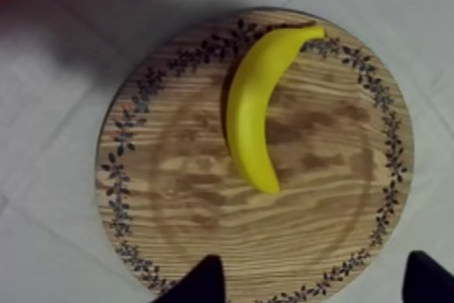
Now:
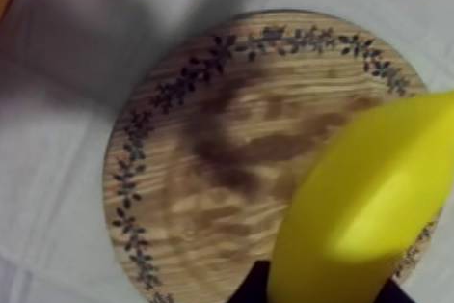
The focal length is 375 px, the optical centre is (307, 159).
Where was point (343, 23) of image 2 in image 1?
[349, 36]
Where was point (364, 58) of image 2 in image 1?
[360, 71]
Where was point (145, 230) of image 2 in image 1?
[129, 179]
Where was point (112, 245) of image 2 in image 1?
[95, 187]
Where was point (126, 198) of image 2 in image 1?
[121, 145]
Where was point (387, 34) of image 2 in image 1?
[384, 54]
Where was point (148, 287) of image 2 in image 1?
[119, 234]
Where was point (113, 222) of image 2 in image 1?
[102, 165]
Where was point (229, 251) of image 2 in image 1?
[201, 216]
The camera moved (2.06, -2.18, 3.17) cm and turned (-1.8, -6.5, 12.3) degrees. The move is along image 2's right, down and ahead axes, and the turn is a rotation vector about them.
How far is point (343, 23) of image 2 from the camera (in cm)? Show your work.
In image 1: (349, 36)
Lens distortion: too large to triangulate
Estimated depth: about 29.1 cm
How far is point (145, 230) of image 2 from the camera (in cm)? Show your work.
In image 1: (129, 179)
Lens distortion: too large to triangulate
Estimated depth: about 28.7 cm
